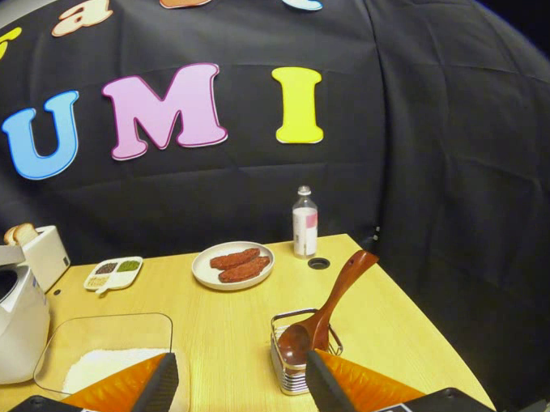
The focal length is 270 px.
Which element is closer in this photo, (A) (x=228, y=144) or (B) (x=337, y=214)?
(A) (x=228, y=144)

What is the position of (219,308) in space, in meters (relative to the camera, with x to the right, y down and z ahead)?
(-0.109, 0.233, 0.476)

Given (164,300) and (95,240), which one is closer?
(164,300)

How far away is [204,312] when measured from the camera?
0.465 metres

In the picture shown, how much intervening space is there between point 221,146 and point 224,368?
27.05 inches

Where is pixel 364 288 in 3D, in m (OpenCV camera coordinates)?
(0.198, 0.194, 0.517)

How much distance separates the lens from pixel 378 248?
1077 mm

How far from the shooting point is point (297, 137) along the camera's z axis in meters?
0.863

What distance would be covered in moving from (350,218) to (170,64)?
2.963 feet

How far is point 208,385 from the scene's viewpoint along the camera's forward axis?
0.923 ft

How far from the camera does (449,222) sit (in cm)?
74.9

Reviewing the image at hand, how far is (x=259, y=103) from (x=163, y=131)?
0.319 metres

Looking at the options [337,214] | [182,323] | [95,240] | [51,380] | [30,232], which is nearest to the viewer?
[51,380]

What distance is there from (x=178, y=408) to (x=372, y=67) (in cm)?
128.0

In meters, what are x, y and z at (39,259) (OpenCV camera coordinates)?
(-0.648, 0.140, 0.488)

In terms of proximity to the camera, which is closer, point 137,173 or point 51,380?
point 51,380

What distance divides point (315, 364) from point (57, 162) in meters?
0.896

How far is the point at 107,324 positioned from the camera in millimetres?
360

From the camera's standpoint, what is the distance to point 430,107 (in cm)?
75.4

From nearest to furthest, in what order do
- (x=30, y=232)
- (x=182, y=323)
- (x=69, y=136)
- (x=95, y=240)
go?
(x=182, y=323), (x=30, y=232), (x=69, y=136), (x=95, y=240)

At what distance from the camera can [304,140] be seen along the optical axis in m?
0.874

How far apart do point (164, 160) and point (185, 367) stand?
652 millimetres

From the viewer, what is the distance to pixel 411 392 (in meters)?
0.071
